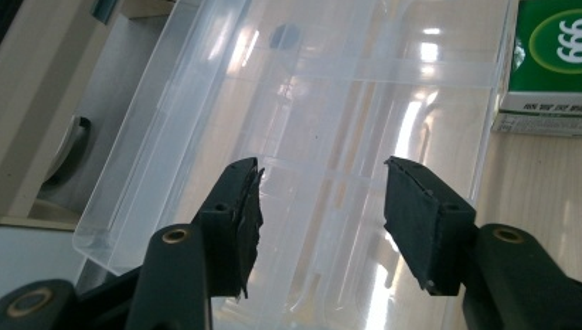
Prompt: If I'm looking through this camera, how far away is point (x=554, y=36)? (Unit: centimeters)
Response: 22.7 centimeters

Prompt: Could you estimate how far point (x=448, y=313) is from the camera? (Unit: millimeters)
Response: 270 millimeters

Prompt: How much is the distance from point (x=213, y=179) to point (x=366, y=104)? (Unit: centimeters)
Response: 22.6 centimeters

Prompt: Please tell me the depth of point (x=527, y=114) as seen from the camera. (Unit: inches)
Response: 9.8 inches

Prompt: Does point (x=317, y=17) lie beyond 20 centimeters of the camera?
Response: yep

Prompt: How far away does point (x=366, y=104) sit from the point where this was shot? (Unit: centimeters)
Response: 36.4 centimeters

